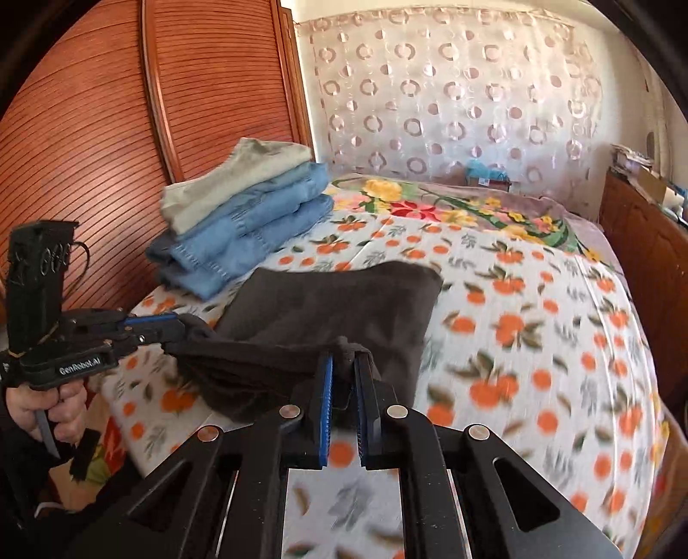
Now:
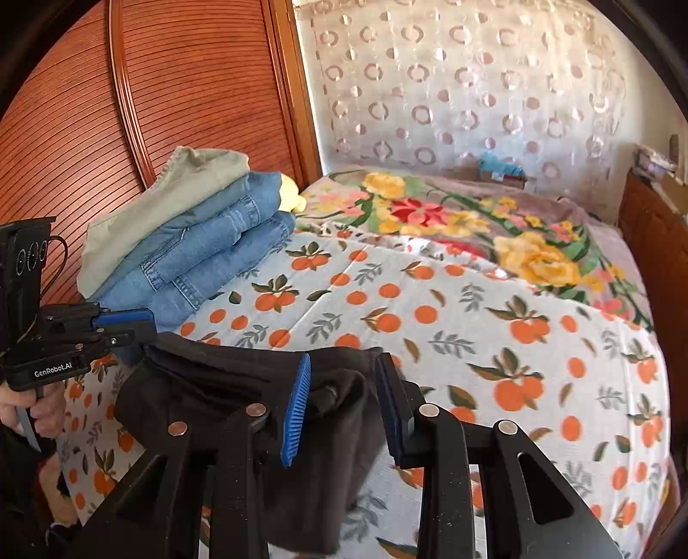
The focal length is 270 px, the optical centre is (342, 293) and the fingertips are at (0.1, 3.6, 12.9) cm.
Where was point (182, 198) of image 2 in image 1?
[267, 168]
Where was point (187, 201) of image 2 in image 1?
[270, 171]
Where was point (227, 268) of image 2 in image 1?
[290, 227]
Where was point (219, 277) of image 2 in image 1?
[284, 233]
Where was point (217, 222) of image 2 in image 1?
[288, 191]
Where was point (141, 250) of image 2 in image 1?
[232, 203]
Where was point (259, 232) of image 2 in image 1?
[313, 204]
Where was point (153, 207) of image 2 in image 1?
[238, 174]
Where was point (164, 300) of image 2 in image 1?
[242, 246]
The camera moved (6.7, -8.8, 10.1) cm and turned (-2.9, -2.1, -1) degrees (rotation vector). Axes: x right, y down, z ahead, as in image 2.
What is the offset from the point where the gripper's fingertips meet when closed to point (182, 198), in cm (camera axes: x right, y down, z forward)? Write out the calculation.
Match in image 1: (267, 168)
Lens distortion: too large to triangulate
Depth ≈ 20.8 cm
Right of the camera ≈ -14.9 cm
Down from the camera ≈ -8.9 cm
Offset = (right, down, depth) − fingertips = (-14.9, -8.9, 20.8) − (0.1, 3.6, 12.9) = (-15.0, -12.5, 7.9) cm
Between the fingers? no
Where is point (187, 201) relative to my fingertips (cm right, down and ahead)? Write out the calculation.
Match in image 1: (270, 171)
Lens distortion: too large to triangulate
Depth ≈ 21.4 cm
Right of the camera ≈ -14.7 cm
Down from the camera ≈ -8.7 cm
Offset = (right, down, depth) − fingertips = (-14.7, -8.7, 21.4) − (0.1, 3.6, 12.9) = (-14.8, -12.3, 8.5) cm
Between the fingers? no
